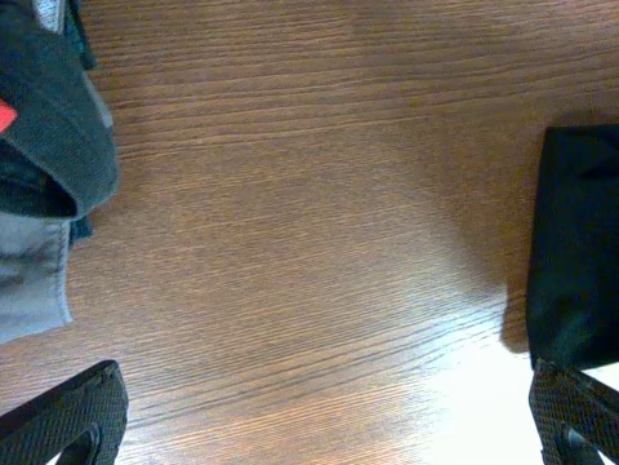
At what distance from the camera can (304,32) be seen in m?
0.237

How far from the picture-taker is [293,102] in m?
0.244

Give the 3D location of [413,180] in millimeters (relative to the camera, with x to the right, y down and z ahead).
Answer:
(66, -33, 263)

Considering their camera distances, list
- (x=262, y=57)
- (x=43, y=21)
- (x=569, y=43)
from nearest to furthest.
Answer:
(x=43, y=21)
(x=262, y=57)
(x=569, y=43)

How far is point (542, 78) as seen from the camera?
10.30 inches

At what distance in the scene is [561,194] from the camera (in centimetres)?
25.7

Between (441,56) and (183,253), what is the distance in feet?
0.642

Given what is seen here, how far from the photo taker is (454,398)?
0.300m

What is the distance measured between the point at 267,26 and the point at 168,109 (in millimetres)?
72

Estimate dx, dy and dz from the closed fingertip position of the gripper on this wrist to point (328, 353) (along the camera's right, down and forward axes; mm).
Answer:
(9, 46, 183)

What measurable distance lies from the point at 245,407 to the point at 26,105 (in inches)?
8.32

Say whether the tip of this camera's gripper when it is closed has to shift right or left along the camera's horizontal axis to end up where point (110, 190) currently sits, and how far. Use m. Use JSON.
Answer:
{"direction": "left", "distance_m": 0.087}

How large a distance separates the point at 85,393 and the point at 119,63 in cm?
19.8

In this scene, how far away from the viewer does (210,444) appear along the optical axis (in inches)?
11.02

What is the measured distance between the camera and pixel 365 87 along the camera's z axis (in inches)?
9.76

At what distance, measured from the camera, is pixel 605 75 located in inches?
10.52

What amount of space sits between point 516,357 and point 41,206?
1.007ft

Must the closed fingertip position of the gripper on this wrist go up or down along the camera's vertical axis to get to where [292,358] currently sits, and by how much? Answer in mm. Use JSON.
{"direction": "down", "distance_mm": 49}

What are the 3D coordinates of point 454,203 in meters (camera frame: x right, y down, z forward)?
(0.095, -0.019, 0.270)

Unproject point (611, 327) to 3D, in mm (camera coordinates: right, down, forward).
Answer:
(205, 64, 271)

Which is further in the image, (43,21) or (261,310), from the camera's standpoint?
(261,310)

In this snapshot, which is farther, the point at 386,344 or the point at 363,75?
the point at 386,344

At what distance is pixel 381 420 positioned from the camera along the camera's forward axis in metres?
0.295

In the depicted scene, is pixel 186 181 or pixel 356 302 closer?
pixel 186 181

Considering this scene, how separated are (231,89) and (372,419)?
0.775 feet

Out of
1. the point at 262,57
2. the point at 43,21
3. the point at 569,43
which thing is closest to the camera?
the point at 43,21

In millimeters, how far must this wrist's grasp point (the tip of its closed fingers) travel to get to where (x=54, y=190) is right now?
133
